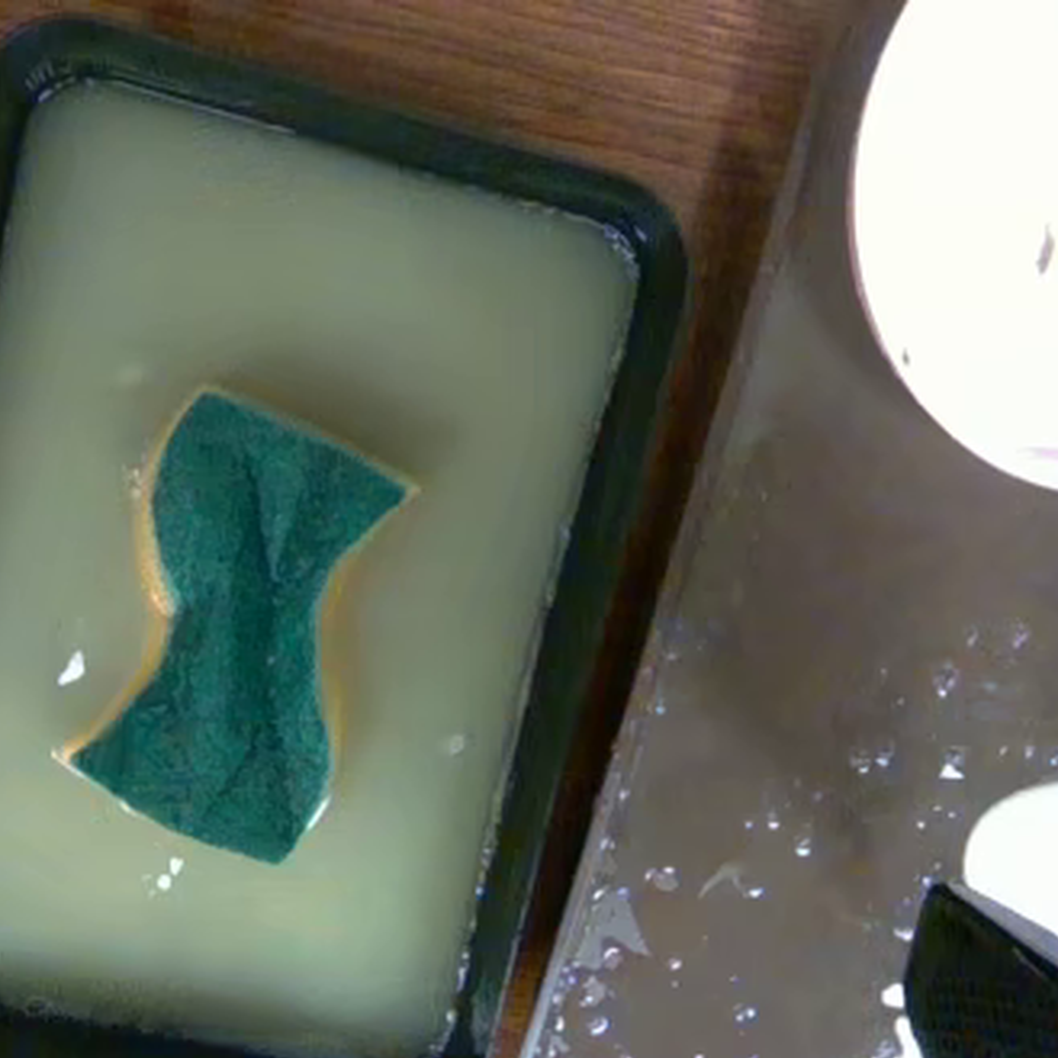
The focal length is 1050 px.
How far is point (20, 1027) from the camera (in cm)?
31.1
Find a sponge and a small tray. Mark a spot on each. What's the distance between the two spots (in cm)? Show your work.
Sponge: pixel (265, 500), depth ≈ 28.9 cm
Small tray: pixel (59, 53), depth ≈ 27.3 cm
Gap across the image ≈ 12.8 cm
Depth gap = 28.9 - 27.3 = 1.6 cm
Total distance = sqrt(gap across the image^2 + depth gap^2) = sqrt(12.8^2 + 1.6^2) = 12.9 cm
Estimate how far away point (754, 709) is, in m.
0.334
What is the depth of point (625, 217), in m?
0.303
